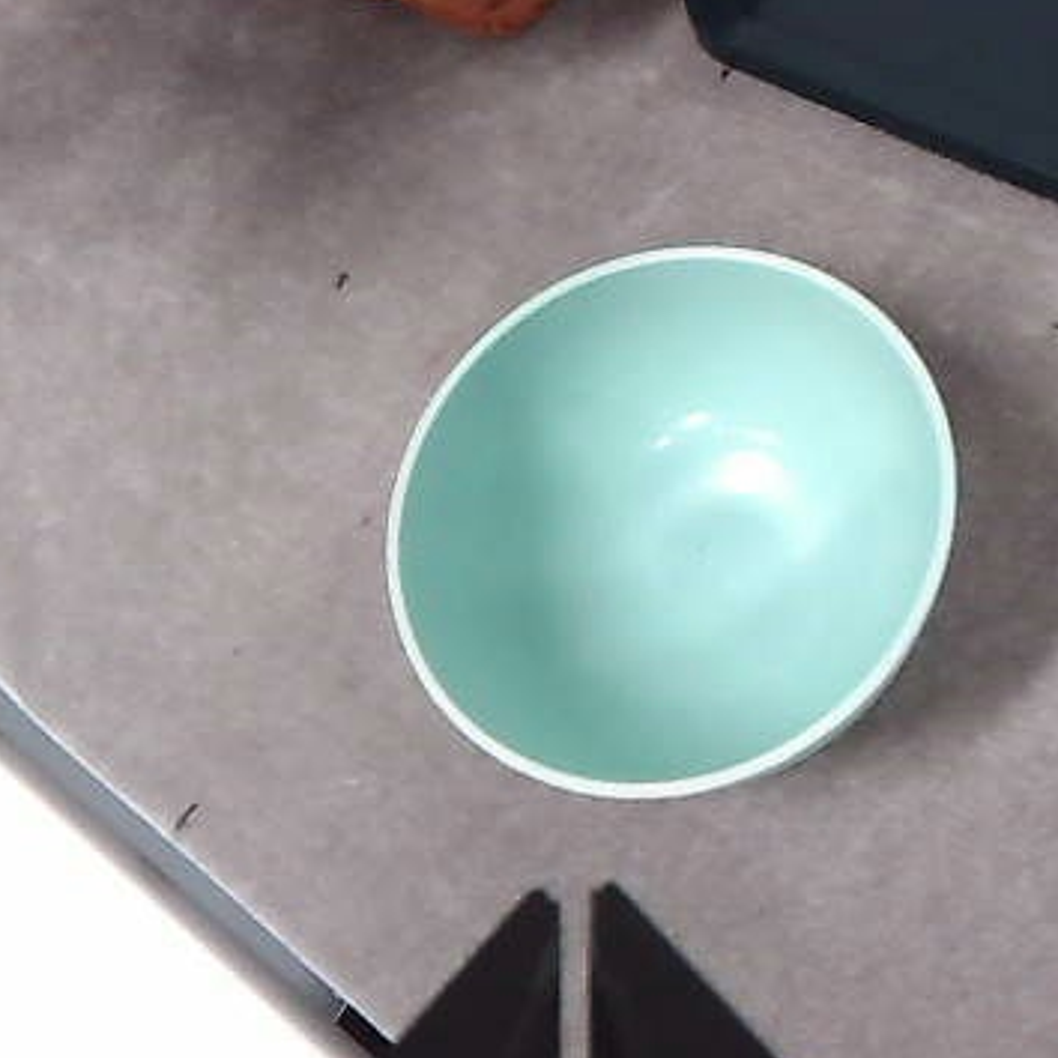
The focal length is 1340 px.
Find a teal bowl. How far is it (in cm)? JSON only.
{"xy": [673, 500], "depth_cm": 33.2}
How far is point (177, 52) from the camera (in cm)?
44.0
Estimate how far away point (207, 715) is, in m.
0.362
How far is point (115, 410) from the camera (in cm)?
40.4
